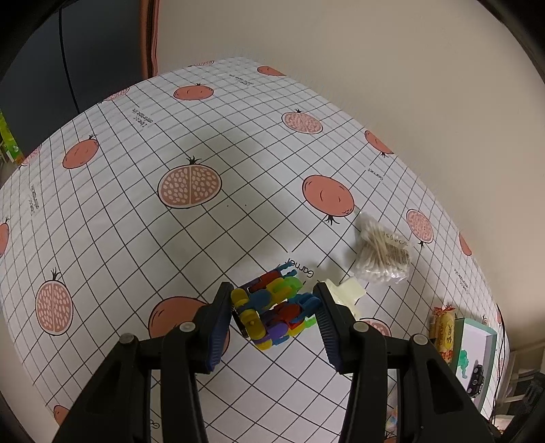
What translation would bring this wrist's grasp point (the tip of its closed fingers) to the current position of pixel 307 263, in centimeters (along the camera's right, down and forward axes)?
(3.6, -0.5, 7.4)

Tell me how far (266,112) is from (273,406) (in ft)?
1.255

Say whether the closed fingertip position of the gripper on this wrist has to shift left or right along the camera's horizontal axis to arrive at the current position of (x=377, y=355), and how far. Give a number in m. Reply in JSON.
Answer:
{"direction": "right", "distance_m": 0.038}

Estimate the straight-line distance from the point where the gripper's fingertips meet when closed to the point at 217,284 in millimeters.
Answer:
66

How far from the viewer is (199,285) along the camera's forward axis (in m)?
0.172

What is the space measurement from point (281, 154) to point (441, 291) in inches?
12.56

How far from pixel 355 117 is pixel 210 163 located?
1.034ft

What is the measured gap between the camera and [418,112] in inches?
11.15

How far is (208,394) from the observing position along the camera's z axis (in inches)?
5.25

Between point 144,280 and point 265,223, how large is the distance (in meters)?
0.132

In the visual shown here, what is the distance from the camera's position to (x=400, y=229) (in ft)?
0.857

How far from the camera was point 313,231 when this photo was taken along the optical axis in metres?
0.222

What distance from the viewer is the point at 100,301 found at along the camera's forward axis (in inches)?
5.46

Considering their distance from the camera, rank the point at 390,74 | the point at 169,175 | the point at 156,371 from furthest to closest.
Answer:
the point at 390,74 → the point at 169,175 → the point at 156,371

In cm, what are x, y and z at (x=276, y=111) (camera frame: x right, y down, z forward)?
(0.9, -20.3, 30.4)

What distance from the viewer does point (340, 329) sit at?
77 mm

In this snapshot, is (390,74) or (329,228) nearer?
(329,228)

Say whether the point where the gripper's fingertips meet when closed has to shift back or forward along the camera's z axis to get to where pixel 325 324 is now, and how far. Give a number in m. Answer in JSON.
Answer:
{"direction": "back", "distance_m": 0.040}

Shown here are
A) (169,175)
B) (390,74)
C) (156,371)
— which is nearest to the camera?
(156,371)

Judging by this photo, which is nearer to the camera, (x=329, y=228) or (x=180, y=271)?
(x=180, y=271)

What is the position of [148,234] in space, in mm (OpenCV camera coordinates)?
(-119, 0, 177)

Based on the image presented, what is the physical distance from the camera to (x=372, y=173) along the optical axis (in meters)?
0.295

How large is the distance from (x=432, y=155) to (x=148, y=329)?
1.695 ft

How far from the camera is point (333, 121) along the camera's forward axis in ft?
1.098

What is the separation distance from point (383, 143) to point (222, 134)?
0.308 meters

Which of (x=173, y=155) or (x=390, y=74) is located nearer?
(x=173, y=155)

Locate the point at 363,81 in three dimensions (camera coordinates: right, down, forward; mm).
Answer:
(190, -317, 317)
